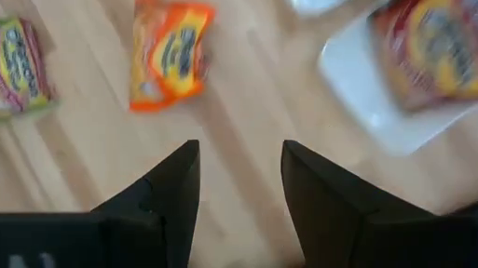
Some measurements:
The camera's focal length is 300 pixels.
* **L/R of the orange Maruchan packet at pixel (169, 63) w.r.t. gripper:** left
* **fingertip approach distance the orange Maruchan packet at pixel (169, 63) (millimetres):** 262
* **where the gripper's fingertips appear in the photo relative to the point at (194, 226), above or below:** above
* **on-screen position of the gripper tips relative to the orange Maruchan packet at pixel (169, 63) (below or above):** below
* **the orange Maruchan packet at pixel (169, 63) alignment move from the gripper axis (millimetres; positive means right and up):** -65, -28
